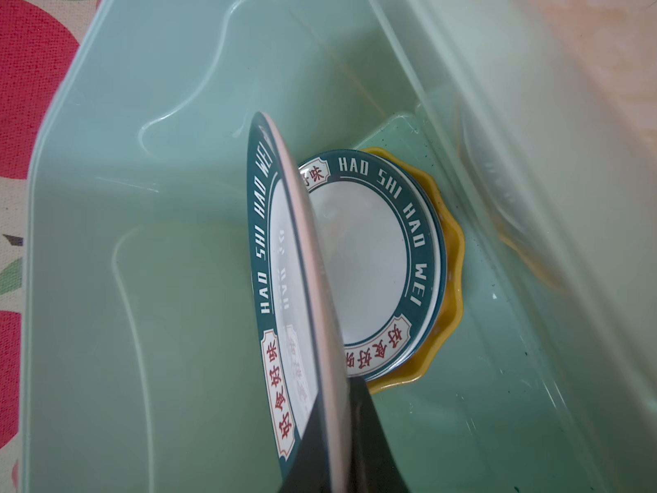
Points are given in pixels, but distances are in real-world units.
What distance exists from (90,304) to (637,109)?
1.209 feet

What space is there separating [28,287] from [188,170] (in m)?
0.123

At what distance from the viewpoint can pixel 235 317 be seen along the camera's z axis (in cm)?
26.1

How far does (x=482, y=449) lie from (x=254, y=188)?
234 millimetres

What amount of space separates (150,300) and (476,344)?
246 millimetres

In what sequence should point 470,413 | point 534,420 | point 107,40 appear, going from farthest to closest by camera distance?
point 470,413 → point 534,420 → point 107,40

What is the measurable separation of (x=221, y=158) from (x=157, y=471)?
0.699 feet

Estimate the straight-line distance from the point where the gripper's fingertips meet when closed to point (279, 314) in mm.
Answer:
107

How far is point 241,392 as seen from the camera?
0.779ft

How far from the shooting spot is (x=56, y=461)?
156 mm

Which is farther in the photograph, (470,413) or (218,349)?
(218,349)

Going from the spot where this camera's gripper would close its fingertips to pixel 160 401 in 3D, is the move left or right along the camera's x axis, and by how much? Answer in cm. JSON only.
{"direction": "left", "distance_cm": 11.7}

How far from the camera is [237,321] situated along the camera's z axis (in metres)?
0.260

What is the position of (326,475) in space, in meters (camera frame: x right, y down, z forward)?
(0.000, 0.045, 0.060)

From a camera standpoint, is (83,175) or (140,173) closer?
(83,175)

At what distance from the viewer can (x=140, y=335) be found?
8.02 inches

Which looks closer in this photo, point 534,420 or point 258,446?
point 534,420

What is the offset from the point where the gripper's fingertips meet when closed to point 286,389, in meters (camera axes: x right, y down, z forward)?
(-0.030, 0.039, 0.086)

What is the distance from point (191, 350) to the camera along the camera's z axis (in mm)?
224

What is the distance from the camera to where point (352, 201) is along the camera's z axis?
22.5 cm

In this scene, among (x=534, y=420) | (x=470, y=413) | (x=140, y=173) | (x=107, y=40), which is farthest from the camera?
(x=140, y=173)

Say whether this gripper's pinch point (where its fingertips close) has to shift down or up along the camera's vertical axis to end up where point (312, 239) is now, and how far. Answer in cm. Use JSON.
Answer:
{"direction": "up", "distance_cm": 4.9}

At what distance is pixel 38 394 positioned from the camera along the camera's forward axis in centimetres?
16.0

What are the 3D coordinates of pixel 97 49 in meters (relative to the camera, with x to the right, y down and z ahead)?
(-0.127, -0.102, 0.154)

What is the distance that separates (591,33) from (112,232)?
0.364 m

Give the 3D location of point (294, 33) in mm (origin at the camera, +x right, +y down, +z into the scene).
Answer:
(-20, -121, 164)

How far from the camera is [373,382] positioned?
215 mm
